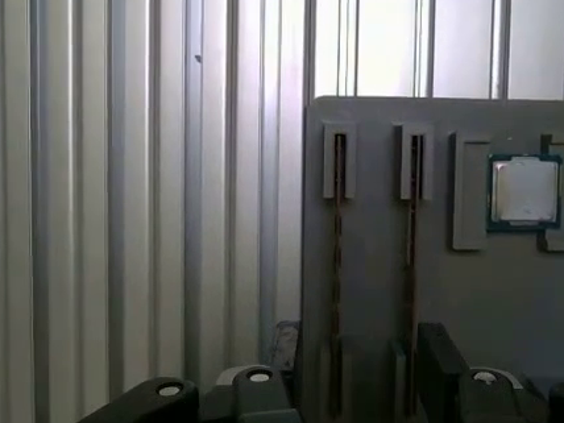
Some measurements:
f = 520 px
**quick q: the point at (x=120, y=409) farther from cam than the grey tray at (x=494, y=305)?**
no

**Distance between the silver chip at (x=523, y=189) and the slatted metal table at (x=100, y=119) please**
About 21.6 centimeters apart.

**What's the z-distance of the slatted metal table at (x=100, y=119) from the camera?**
Looks like 27.3 centimeters.

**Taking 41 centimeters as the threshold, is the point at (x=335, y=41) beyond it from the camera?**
no

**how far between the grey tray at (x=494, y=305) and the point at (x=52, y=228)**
Roughly 23.4 centimeters in a straight line.

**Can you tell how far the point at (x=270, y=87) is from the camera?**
Its depth is about 26.5 centimeters.

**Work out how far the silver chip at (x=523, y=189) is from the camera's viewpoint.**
The silver chip at (x=523, y=189) sits about 24.4 centimeters away.

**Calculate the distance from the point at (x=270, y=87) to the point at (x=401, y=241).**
Approximately 10.3 centimeters.

